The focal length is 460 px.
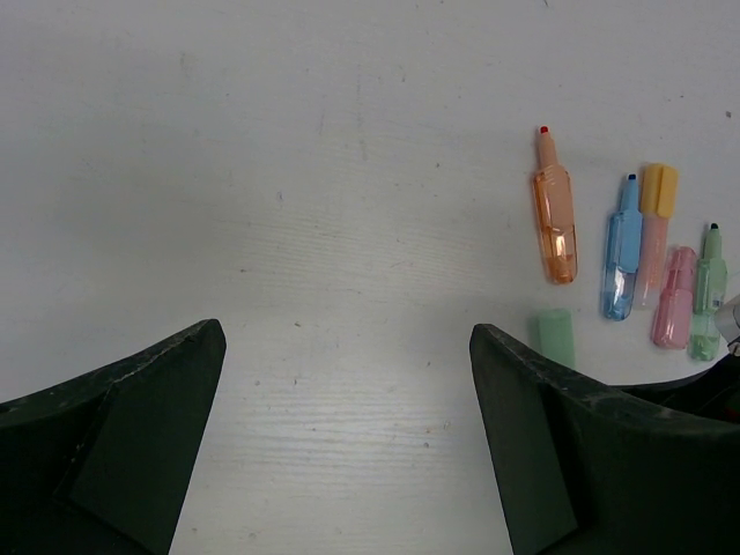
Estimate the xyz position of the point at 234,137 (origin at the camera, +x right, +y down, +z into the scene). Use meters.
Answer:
(-0.078, -0.089, 0.278)

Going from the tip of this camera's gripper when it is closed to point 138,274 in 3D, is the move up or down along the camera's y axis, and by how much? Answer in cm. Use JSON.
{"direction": "up", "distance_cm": 2.1}

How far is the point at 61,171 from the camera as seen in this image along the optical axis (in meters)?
0.251

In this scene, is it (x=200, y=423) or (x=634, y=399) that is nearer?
(x=634, y=399)

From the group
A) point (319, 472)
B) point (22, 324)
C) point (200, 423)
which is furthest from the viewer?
point (319, 472)

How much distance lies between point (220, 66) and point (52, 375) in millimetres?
204

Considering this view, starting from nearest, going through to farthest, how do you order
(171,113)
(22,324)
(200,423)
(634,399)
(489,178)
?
(634,399), (200,423), (22,324), (171,113), (489,178)

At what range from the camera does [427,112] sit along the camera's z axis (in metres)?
0.316

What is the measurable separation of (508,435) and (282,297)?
0.638 ft

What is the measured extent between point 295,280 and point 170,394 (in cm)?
17.8

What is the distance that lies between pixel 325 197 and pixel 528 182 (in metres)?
0.157

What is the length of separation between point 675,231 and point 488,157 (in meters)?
0.187

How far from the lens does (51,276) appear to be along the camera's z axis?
0.249 m

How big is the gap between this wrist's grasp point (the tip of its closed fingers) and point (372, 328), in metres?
0.153

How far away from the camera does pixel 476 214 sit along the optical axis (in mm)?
325

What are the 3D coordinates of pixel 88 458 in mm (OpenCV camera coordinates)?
(-48, 31, 79)

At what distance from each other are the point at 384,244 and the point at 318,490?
0.165 meters

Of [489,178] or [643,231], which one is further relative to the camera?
[643,231]

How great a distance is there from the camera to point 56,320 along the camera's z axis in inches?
9.81

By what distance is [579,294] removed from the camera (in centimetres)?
35.0

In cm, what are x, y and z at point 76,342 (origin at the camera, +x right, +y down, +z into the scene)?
(-15.9, 3.4, 25.2)

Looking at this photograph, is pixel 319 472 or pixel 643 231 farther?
pixel 643 231

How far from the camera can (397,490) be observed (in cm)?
30.4

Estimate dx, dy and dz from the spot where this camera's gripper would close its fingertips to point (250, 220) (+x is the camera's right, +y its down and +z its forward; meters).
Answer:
(-0.063, -0.055, 0.131)

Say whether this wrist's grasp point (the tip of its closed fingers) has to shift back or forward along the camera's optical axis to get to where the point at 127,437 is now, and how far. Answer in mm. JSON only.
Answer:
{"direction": "back", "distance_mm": 58}

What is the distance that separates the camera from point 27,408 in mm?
76

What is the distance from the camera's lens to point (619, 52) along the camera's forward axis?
1.203ft
